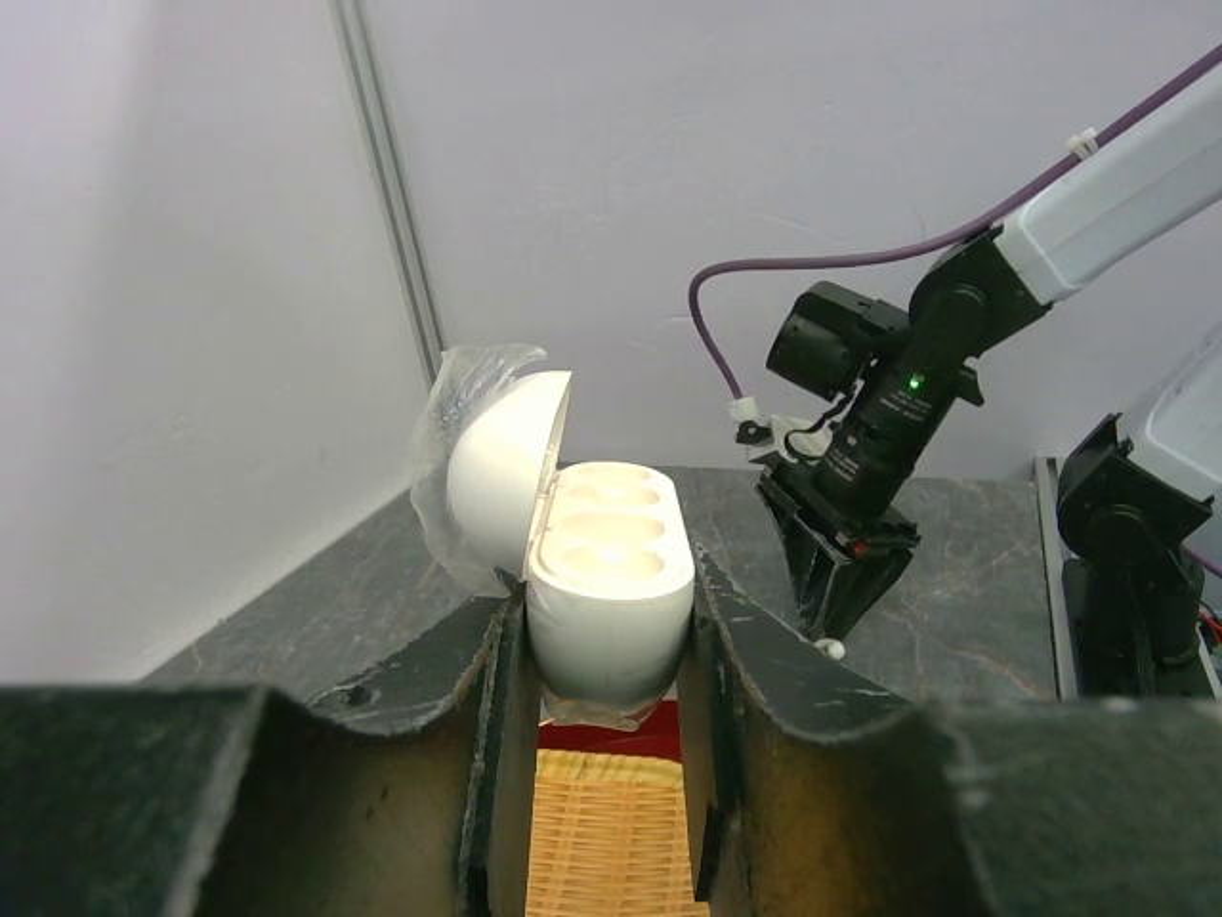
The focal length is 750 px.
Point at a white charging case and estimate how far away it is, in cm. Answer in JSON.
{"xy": [592, 533], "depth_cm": 11.6}
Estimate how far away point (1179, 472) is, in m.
0.412
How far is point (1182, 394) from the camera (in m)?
0.408
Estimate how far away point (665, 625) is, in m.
0.103
